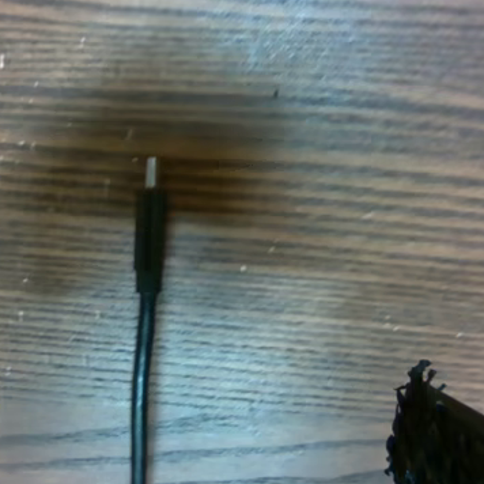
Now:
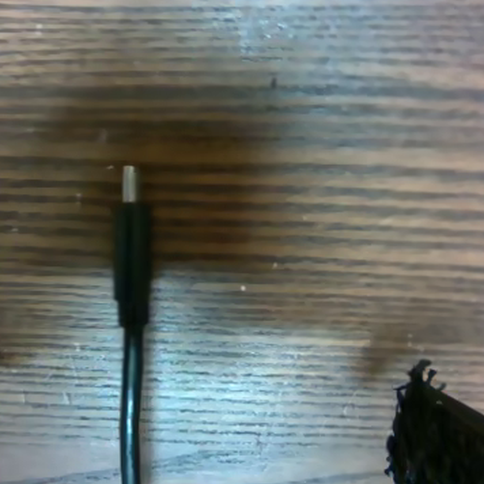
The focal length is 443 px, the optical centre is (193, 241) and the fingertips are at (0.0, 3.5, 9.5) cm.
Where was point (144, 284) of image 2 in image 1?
[159, 262]
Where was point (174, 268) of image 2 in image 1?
[185, 248]
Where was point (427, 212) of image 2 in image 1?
[404, 209]
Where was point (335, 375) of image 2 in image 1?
[321, 350]
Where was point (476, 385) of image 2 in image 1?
[444, 365]
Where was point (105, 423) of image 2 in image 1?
[117, 384]
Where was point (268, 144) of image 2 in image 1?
[269, 145]
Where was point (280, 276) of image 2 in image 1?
[276, 259]
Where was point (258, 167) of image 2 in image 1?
[260, 164]
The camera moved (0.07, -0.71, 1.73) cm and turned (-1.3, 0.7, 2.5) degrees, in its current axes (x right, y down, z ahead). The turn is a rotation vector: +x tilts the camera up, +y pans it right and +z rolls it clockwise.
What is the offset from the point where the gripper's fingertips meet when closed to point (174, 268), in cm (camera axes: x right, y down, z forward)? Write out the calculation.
Same point in image 1: (185, 248)
Lens distortion: small
Corrected for the turn = (185, 248) rotated by (1.3, -0.7, -2.5) degrees = (180, 238)
Parallax in y = 238 - 268 = -30 px
Pixels from centre = 238 - 241 = -3 px
Depth = (focal length * move down - pixels from centre * move ahead) / parallax = (443 * (-0.71) - (-3) * 1.73) / (-30) = (-314.53 - (-5.19)) / (-30) = -309.34 / (-30) = 10.3 cm
Right of the camera = (x - centre x) * depth / focal length = (174 - 193) * 10.3 / 443 = -0.4 cm
Down from the camera = (y - centre y) * depth / focal length = (268 - 241) * 10.3 / 443 = 0.6 cm
From the fingertips = (right, down, depth) - fingertips = (-0.4, 0.6, 10.3) - (0.0, 3.5, 9.5) = (-0.4, -2.9, 0.8) cm
Would closing now pinch that exact spot? no
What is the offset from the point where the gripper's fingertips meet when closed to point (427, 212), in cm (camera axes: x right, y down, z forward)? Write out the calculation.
Same point in image 1: (404, 209)
Lens distortion: small
Corrected for the turn = (404, 209) rotated by (1.3, -0.7, -2.5) degrees = (396, 190)
Parallax in x = 396 - 427 = -31 px
Pixels from centre = 396 - 193 = 203 px
Depth = (focal length * move right - pixels from centre * move ahead) / parallax = (443 * 0.07 - 203 * 1.73) / (-31) = (31.01 - 351.19) / (-31) = -320.18 / (-31) = 10.3 cm
Right of the camera = (x - centre x) * depth / focal length = (427 - 193) * 10.3 / 443 = 5.4 cm
Down from the camera = (y - centre y) * depth / focal length = (212 - 241) * 10.3 / 443 = -0.7 cm
From the fingertips = (right, down, depth) - fingertips = (5.4, -0.7, 10.3) - (0.0, 3.5, 9.5) = (5.4, -4.2, 0.8) cm
Would closing now pinch that exact spot? no
